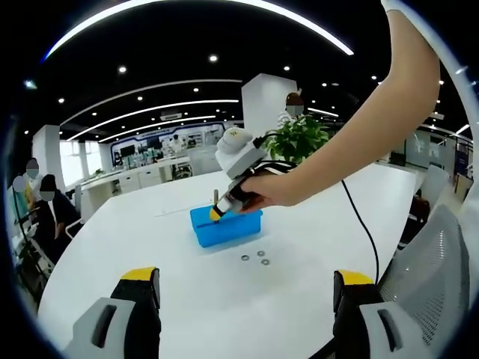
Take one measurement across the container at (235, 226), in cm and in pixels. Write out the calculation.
Actual span ≈ 15.9 cm
Edge pixels: (194, 230), (261, 211)
Apparent span = sqrt((261 - 194)^2 + (230 - 211)^2) = 70 px
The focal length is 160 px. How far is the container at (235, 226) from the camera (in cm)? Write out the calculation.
Distance from the camera = focal length * actual span / apparent span = 160 * 15.9 / 70 = 36.3 cm
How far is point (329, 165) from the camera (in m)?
0.19
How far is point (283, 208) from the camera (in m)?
0.50
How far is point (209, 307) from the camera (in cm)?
19.1
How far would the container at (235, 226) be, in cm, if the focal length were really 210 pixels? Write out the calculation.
Distance from the camera = focal length * actual span / apparent span = 210 * 15.9 / 70 = 47.7 cm
